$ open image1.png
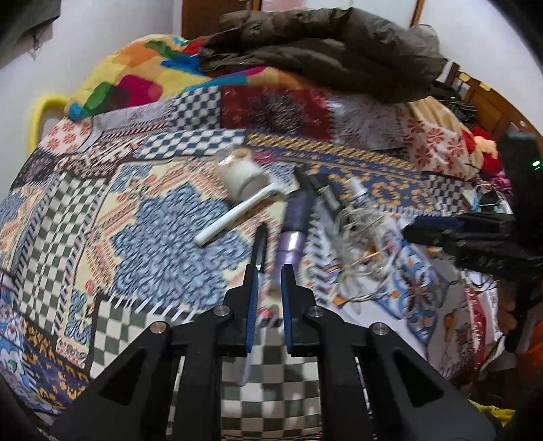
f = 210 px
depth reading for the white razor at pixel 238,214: 177 mm
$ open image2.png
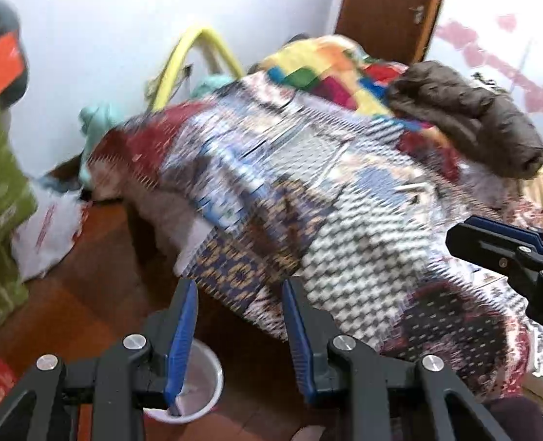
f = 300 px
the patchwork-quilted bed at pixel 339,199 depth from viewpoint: 514 mm
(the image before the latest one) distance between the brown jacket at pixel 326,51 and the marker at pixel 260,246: 349 mm
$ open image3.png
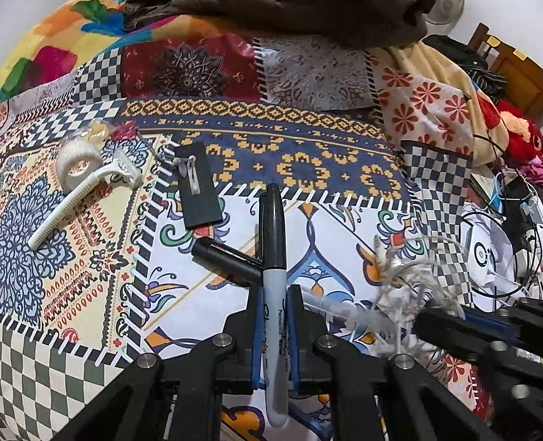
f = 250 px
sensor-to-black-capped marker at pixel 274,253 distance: 123 mm
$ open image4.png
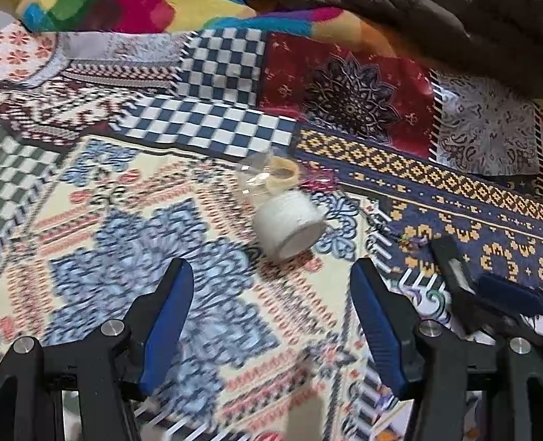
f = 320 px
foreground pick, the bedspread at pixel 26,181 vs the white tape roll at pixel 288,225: The white tape roll
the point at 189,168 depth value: 219 mm
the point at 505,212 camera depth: 233 mm
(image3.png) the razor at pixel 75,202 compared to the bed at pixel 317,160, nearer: The razor
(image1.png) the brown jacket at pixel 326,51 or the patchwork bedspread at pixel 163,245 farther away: The brown jacket
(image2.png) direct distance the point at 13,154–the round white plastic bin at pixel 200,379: 655 mm
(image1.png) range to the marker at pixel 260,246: 171 mm
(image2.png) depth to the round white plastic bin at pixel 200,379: 629 mm
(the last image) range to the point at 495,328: 141 mm
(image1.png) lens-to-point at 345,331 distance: 64 mm
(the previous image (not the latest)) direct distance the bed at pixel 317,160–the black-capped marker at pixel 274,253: 105 mm
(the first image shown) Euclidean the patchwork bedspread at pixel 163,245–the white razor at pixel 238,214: 72 mm
